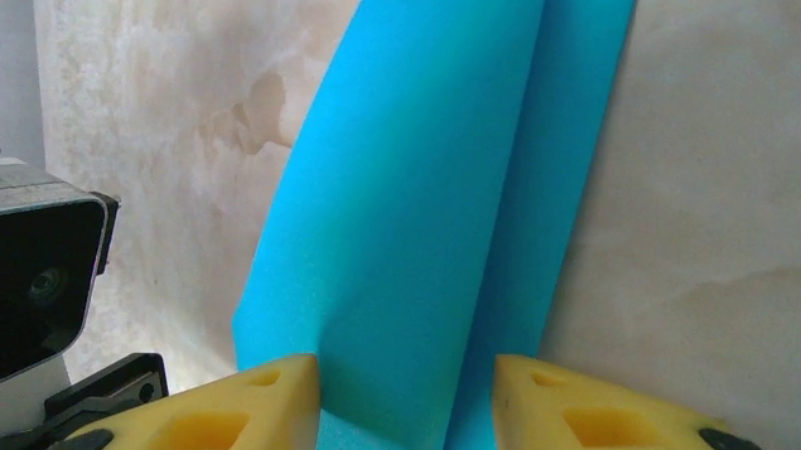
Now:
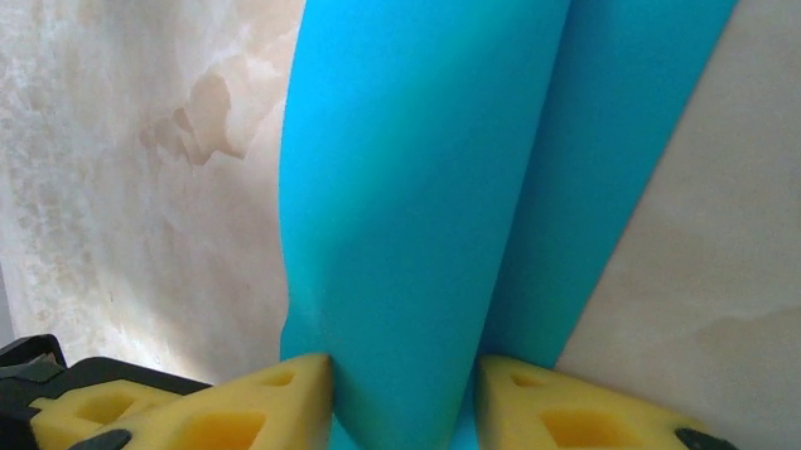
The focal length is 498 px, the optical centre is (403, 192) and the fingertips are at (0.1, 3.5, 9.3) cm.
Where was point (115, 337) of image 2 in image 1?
[155, 318]
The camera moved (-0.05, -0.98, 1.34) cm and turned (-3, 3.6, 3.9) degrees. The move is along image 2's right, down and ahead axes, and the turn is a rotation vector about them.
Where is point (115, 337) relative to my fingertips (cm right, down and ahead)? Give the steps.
Match in image 1: (155, 318)
Lens distortion: small
Without the rotation = (155, 318) rotated by (3, -3.6, -3.9) degrees = (127, 312)
Shift in y = 312 − 337 = -25 px
Pixels from centre = 312 − 192 = 120 px
Depth = (focal length × move down − pixels from centre × move ahead) / shift = (498 × (-0.98) − 120 × 1.34) / (-25) = (-488.04 − 160.8) / (-25) = -648.84 / (-25) = 26.0 cm
Right of the camera ≈ -15.3 cm
Down from the camera ≈ 7.7 cm
Offset = (right, down, depth) − fingertips = (-15.3, 7.7, 26.0) − (0.1, 3.5, 9.3) = (-15.4, 4.2, 16.7) cm
Would the fingertips close on that exact spot? no
